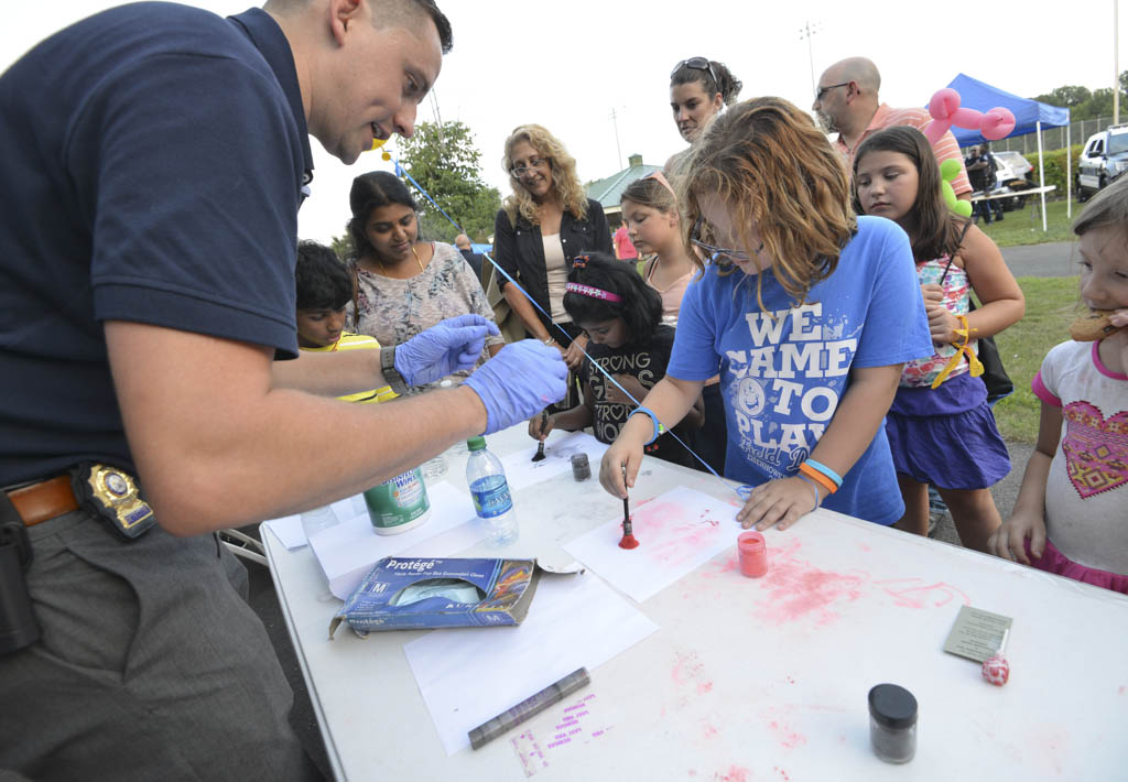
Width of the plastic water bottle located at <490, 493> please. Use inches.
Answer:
around 2.2 inches
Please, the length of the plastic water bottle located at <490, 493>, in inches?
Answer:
around 6.9 inches
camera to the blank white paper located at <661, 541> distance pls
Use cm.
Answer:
around 89.3 centimeters
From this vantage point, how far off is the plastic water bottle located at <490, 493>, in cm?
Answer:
around 97.4 centimeters
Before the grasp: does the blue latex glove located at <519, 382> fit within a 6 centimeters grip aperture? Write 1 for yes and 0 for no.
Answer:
0
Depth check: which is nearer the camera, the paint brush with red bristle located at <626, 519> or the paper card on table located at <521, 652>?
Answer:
the paper card on table
